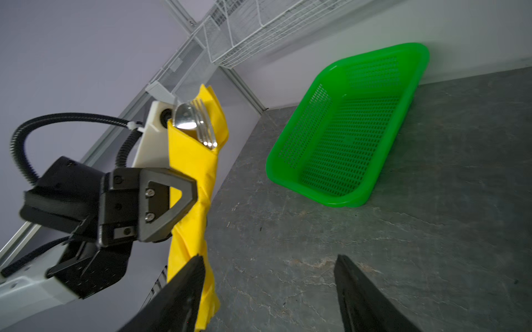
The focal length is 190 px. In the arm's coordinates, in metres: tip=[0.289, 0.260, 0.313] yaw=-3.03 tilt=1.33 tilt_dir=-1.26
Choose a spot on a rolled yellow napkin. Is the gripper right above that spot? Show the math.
Rolled yellow napkin: at (192, 160)
Where the gripper would land: (396, 325)
Gap right in the picture ≈ -0.058 m
Gap up in the picture ≈ 0.083 m
Picture right, in the arm's axes = (cos(yaw), sin(yaw)) = (cos(-3.03), sin(-3.03)) = (-0.994, -0.111)
Picture up, in the arm's axes = (-sin(yaw), cos(yaw)) = (0.111, -0.994)
Move = gap right × picture right + gap up × picture up = -0.058 × (-0.994, -0.111) + 0.083 × (0.111, -0.994) = (0.067, -0.076) m
Goal = tip + move = (0.289, 0.260) + (0.067, -0.076) = (0.356, 0.184) m
Length of the move = √(0.067² + (-0.076)²) = 0.101 m
Lined up (within 0.02 m)? 0.101 ≥ 0.02, so no
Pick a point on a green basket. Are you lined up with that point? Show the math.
Green basket: at (345, 201)
Where the gripper would land: (396, 325)
Gap right in the picture ≈ 0.006 m, after correcting for the viewing angle (in raw pixels, the point is left of the landing spot)
Gap up in the picture ≈ 0.139 m
Picture right, in the arm's axes = (cos(yaw), sin(yaw)) = (cos(-3.03), sin(-3.03)) = (-0.994, -0.111)
Picture up, in the arm's axes = (-sin(yaw), cos(yaw)) = (0.111, -0.994)
Move = gap right × picture right + gap up × picture up = 0.006 × (-0.994, -0.111) + 0.139 × (0.111, -0.994) = (0.009, -0.139) m
Goal = tip + move = (0.289, 0.260) + (0.009, -0.139) = (0.298, 0.121) m
Length of the move = √(0.009² + (-0.139)²) = 0.139 m
Lined up (within 0.02 m)? 0.139 ≥ 0.02, so no
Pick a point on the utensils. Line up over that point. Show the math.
Utensils: at (192, 120)
Where the gripper would land: (396, 325)
Gap right in the picture ≈ -0.048 m
Gap up in the picture ≈ 0.110 m
Picture right, in the arm's axes = (cos(yaw), sin(yaw)) = (cos(-3.03), sin(-3.03)) = (-0.994, -0.111)
Picture up, in the arm's axes = (-sin(yaw), cos(yaw)) = (0.111, -0.994)
Move = gap right × picture right + gap up × picture up = -0.048 × (-0.994, -0.111) + 0.110 × (0.111, -0.994) = (0.060, -0.104) m
Goal = tip + move = (0.289, 0.260) + (0.060, -0.104) = (0.349, 0.156) m
Length of the move = √(0.060² + (-0.104)²) = 0.120 m
Lined up already (within 0.02 m)? 0.120 ≥ 0.02, so no
